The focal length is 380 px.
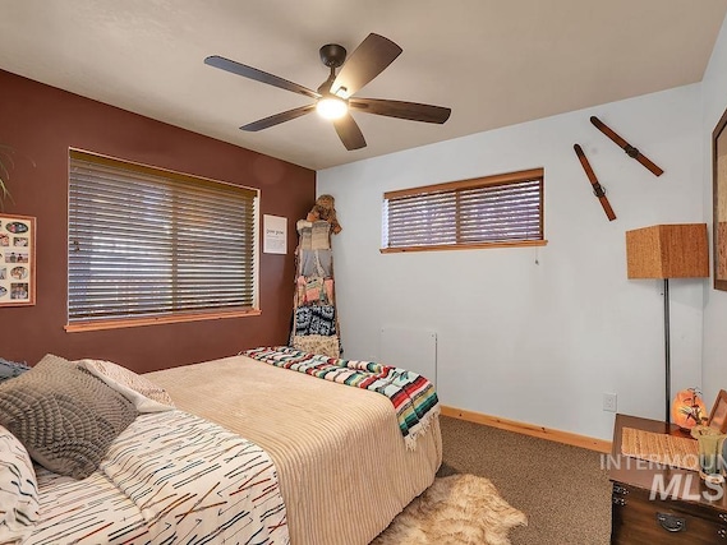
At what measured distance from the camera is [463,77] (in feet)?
7.63

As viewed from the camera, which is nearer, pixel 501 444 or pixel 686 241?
pixel 686 241

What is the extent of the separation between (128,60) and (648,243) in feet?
10.4

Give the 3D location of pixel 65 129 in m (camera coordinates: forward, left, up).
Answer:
(2.59, 1.98, 0.96)

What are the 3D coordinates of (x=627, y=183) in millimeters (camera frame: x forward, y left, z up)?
(2562, -1840, 621)

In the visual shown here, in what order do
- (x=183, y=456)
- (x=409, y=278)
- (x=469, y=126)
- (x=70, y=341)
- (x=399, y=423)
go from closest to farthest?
1. (x=183, y=456)
2. (x=399, y=423)
3. (x=70, y=341)
4. (x=469, y=126)
5. (x=409, y=278)

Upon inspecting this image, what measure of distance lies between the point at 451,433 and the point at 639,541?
1642mm

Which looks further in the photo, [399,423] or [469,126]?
[469,126]

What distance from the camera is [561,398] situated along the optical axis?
2.81 m

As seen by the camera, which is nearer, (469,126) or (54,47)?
(54,47)

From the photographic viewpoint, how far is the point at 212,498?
1.18 metres

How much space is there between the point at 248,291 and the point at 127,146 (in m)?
1.60

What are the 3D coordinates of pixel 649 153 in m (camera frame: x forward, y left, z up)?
(2.49, -1.94, 0.80)

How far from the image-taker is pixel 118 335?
2.86 metres

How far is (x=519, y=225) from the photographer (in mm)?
3098

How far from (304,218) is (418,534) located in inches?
126

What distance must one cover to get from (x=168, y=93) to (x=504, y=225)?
2.71m

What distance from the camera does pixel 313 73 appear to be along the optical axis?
2.33 metres

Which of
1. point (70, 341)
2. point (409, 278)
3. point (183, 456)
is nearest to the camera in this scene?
point (183, 456)

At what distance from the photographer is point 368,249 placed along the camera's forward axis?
13.1 ft

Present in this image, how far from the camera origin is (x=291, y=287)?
4169 millimetres

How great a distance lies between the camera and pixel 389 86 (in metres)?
2.44

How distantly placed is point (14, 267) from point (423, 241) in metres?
3.01
